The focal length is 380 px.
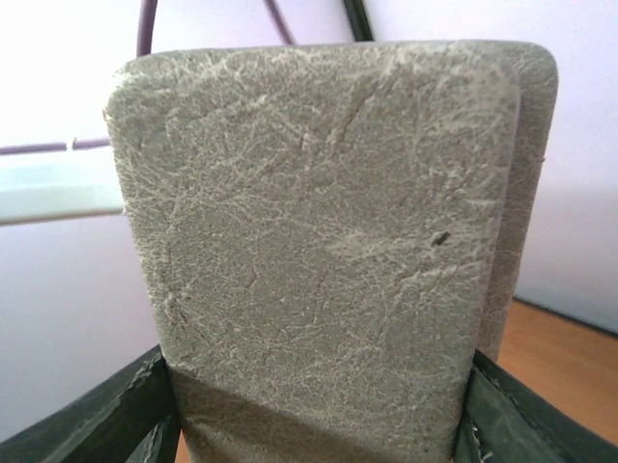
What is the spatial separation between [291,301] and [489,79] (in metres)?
0.04

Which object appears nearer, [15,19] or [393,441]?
[393,441]

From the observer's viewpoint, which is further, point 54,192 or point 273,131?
point 54,192

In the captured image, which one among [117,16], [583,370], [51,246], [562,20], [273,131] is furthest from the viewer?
[51,246]

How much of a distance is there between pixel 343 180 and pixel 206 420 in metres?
0.06

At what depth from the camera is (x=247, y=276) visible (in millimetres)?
61

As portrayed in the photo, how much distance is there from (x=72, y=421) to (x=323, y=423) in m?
0.04

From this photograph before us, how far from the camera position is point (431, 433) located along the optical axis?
0.233ft

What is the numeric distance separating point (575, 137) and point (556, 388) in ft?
0.95

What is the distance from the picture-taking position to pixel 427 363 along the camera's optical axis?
0.06 metres

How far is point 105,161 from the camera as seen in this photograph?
11.90 inches

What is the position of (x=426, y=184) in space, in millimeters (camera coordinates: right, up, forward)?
(16, 6, 51)

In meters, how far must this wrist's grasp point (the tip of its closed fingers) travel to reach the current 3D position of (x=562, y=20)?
0.48

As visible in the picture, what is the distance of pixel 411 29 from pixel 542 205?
13.66 inches

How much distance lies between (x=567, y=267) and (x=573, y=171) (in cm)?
14.5

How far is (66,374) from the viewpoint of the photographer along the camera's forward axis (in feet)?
2.14

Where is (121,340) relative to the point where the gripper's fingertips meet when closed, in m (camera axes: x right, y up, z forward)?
(-0.337, -0.165, 0.576)

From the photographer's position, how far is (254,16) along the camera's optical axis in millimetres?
656

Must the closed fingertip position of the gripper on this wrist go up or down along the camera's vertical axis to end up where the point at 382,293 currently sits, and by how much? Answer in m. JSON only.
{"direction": "up", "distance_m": 0.023}

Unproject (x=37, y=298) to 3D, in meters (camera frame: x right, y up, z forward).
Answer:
(-0.453, -0.115, 0.623)

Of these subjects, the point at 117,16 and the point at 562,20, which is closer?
the point at 562,20

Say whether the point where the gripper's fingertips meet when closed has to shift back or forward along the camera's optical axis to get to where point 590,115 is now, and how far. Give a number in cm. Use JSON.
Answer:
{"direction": "forward", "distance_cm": 31.7}

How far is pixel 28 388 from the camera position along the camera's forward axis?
2.092 ft

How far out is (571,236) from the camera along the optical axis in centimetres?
49.6

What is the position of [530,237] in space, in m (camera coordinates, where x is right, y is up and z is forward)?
(0.332, -0.012, 0.560)

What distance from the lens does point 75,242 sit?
629mm

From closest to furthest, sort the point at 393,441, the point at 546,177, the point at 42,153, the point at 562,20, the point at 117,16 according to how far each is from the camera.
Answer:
the point at 393,441, the point at 42,153, the point at 562,20, the point at 546,177, the point at 117,16
